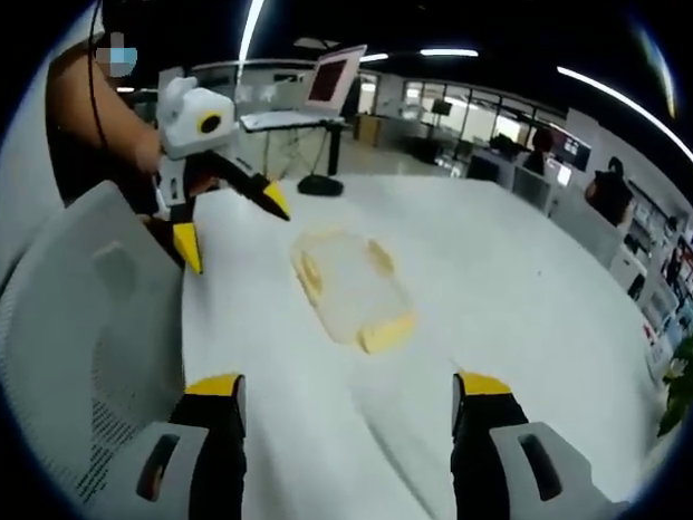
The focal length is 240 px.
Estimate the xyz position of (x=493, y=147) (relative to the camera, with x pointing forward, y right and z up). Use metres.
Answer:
(3.844, 3.081, 2.372)

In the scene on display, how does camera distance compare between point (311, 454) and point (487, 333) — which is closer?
point (311, 454)

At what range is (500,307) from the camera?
0.286 meters

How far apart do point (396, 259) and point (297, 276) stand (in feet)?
0.485

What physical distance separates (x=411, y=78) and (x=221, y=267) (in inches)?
253.51

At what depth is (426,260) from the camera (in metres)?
0.354

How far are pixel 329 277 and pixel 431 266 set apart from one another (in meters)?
0.157

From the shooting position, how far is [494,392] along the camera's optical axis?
7.5cm

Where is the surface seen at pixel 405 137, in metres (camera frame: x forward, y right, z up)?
(4.535, 1.280, 2.662)

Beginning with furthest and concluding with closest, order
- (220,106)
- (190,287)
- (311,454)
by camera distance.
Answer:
(190,287)
(220,106)
(311,454)

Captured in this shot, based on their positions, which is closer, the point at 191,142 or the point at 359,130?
the point at 191,142

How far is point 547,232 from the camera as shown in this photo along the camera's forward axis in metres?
0.592

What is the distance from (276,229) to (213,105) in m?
0.228

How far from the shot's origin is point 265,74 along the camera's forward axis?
4.101m

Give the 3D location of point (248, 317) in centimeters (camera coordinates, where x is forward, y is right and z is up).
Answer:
(23.1, -10.5, -6.1)

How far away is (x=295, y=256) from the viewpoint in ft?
1.058

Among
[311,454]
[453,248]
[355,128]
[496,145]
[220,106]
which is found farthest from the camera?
[355,128]

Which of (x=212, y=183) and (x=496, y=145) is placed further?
(x=496, y=145)

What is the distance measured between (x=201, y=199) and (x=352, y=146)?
14.693 feet

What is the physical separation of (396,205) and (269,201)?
326 mm

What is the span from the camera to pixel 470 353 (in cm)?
22.4

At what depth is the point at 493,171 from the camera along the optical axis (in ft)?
10.793

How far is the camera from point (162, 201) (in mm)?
177
